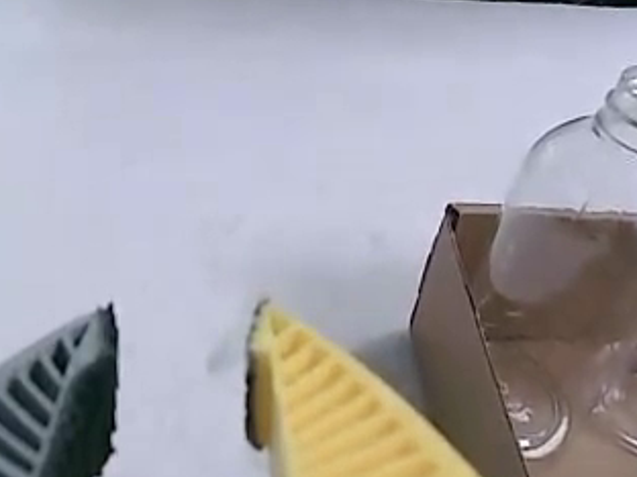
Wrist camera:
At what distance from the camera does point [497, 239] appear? 258 millimetres.
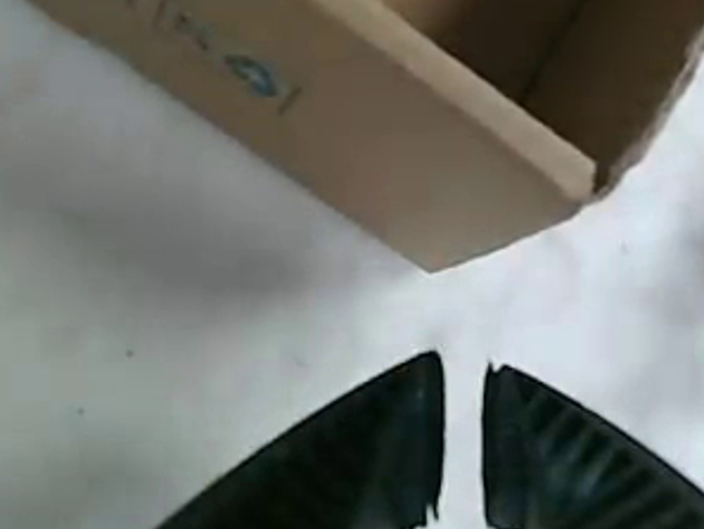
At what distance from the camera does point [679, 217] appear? 199 millimetres.
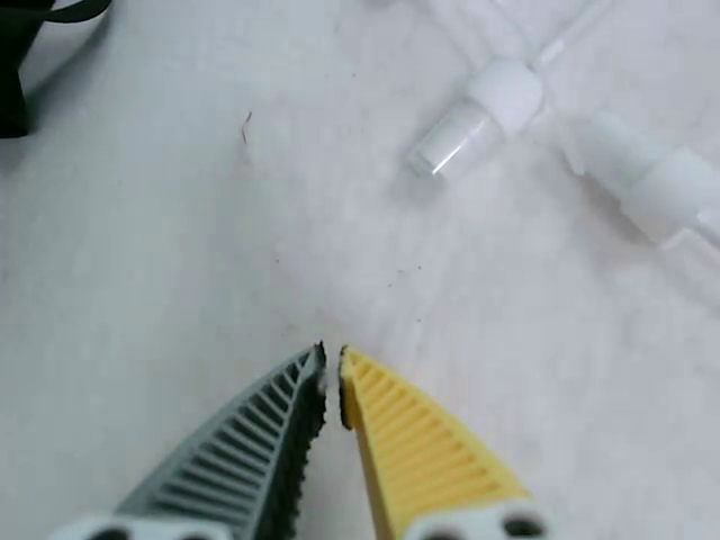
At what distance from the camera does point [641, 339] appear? 147 millimetres.
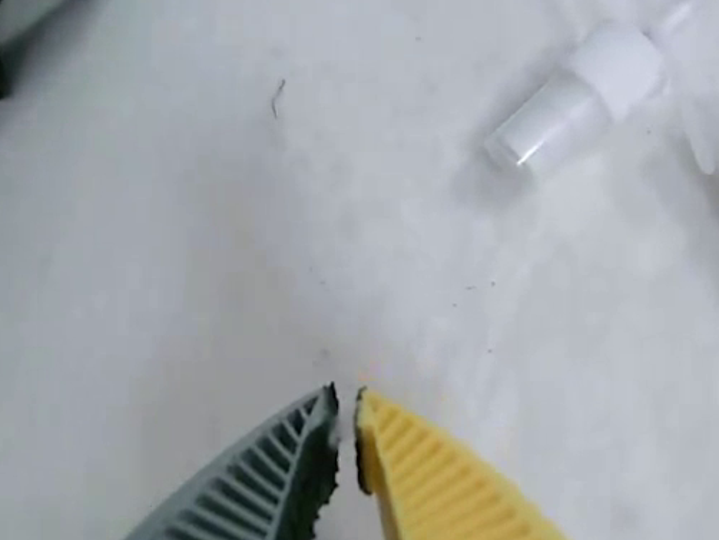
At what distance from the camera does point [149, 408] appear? 184 millimetres.
